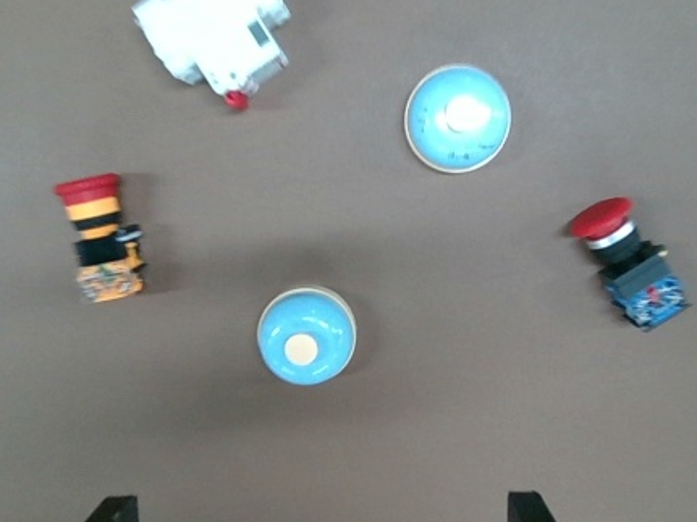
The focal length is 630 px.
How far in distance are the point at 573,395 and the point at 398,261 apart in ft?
0.483

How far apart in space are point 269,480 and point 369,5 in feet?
1.049

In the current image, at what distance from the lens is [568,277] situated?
0.399 m

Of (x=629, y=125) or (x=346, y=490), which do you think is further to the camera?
(x=346, y=490)

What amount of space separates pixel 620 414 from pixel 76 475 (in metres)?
0.377

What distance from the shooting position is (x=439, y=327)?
40.9 centimetres

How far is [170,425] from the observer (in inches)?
16.95

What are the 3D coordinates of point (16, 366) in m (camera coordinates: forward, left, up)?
(0.431, 0.227, -0.072)

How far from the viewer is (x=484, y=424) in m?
0.417

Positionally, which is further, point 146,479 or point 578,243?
point 146,479

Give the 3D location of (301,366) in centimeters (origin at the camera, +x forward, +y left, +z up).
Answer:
(38.3, 2.8, -6.5)

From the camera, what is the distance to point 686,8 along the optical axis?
1.221 feet

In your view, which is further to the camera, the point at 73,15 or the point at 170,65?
the point at 73,15

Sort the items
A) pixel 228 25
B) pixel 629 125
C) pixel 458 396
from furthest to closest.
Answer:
1. pixel 458 396
2. pixel 629 125
3. pixel 228 25

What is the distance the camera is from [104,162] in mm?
408

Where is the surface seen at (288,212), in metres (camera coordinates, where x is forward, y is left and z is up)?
(0.405, 0.038, 0.031)

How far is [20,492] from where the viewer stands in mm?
444

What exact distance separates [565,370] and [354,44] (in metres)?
0.249

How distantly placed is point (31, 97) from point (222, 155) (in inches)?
5.02

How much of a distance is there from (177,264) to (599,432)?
30.3 centimetres

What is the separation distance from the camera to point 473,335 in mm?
409

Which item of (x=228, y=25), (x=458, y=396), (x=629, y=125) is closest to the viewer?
(x=228, y=25)

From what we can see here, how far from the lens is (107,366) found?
0.427m
